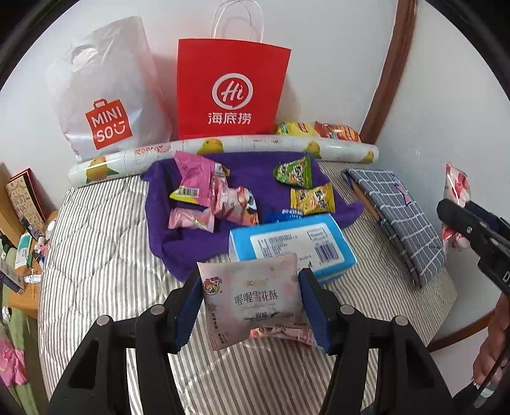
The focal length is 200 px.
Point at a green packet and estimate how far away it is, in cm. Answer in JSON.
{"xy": [295, 173], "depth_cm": 37.2}
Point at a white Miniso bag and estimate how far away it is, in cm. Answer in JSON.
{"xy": [107, 98], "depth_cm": 22.5}
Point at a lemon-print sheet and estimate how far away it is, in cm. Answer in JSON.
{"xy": [124, 163], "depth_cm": 31.5}
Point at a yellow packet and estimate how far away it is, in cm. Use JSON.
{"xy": [314, 200], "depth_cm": 32.6}
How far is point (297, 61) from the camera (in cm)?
40.0
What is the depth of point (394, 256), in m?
0.327
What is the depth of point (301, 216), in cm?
29.4
